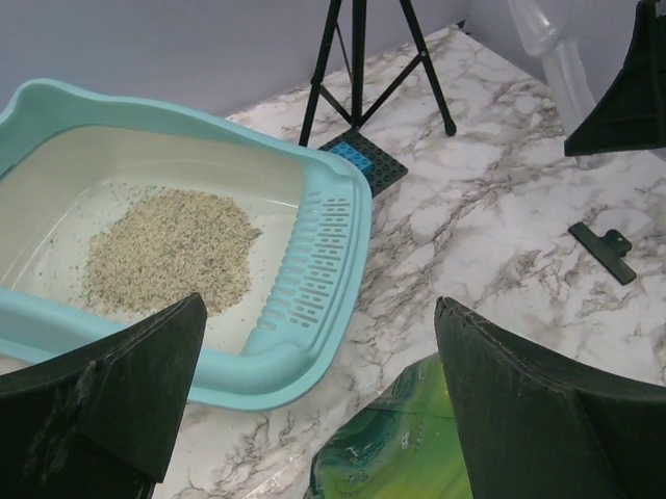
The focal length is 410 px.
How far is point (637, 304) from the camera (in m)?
0.51
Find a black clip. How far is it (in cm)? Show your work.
Pixel: (609, 248)
Endpoints: (596, 259), (620, 234)
Apparent size = sqrt((620 - 596)^2 + (259 - 234)^2) = 35 px
Actual size ≈ 4.6 cm
Depth = focal length * actual size / apparent size = 410 * 4.6 / 35 = 53.9 cm
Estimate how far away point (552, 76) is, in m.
0.36
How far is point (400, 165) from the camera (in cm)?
62.8
